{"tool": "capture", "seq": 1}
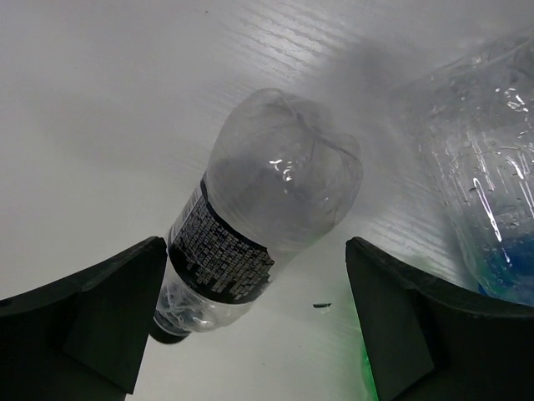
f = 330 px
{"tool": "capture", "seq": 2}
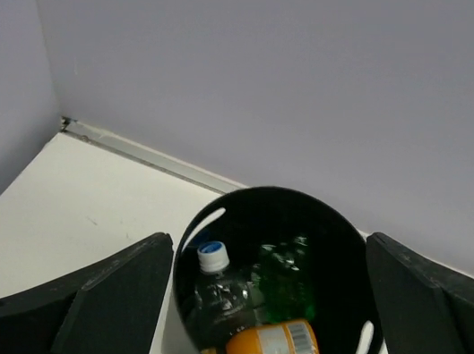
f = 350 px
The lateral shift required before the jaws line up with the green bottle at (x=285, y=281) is 0.9 cm to the right.
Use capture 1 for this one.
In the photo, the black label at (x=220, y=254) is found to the left of the gripper.
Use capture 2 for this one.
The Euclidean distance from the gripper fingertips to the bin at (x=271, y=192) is 20.7 cm.
